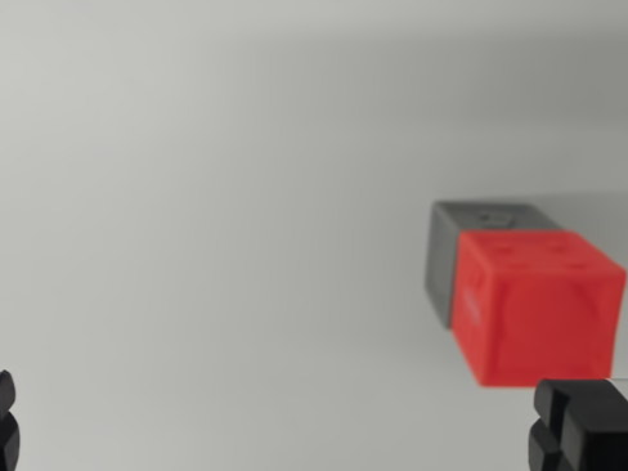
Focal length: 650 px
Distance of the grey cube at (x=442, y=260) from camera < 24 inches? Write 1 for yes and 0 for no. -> 1
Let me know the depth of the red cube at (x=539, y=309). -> 10.8 inches
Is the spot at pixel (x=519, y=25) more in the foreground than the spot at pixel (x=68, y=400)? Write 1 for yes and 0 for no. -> 1
